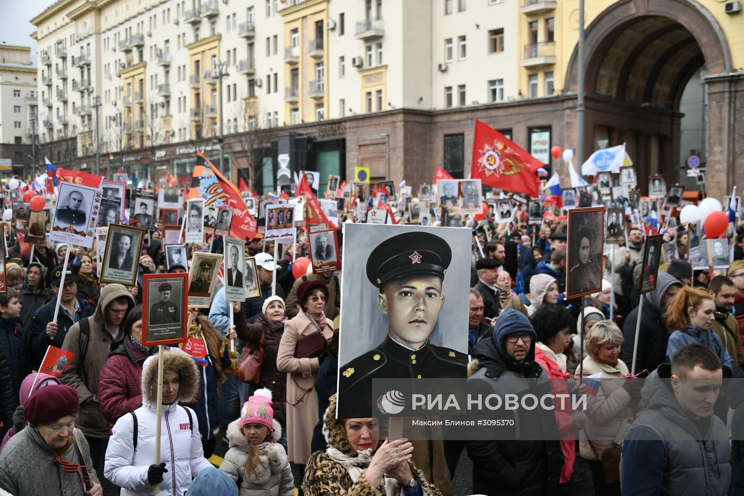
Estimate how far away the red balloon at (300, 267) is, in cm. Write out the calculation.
Edge pixels: (304, 257), (295, 278)
True span: about 32.3 cm
Span in pixels = sqrt((304 - 295)^2 + (278 - 257)^2) = 23 px
Focal length: about 740 px
Distance from the camera = focal length * true span / span in pixels = 740 * 32.3 / 23 = 1039.2 cm
